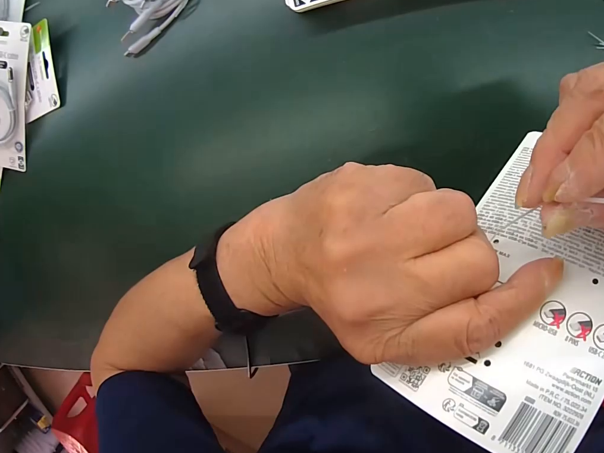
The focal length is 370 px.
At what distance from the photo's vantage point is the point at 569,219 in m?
0.10

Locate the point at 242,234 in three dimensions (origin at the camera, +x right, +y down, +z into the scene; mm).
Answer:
(-34, 5, 209)

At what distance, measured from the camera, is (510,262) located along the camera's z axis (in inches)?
5.75

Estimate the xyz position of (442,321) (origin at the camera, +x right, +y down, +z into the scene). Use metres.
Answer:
(0.050, 0.035, 0.125)

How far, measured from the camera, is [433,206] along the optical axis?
0.13 metres

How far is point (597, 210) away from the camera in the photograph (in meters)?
0.09

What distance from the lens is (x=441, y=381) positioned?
0.14 m

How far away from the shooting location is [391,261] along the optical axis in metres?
0.13

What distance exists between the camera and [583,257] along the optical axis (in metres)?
0.13

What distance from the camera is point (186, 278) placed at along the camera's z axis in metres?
0.23

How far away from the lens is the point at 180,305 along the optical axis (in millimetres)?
238

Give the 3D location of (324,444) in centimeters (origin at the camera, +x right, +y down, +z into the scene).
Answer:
(0.8, 14.4, 21.4)

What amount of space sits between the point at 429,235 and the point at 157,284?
0.20 m
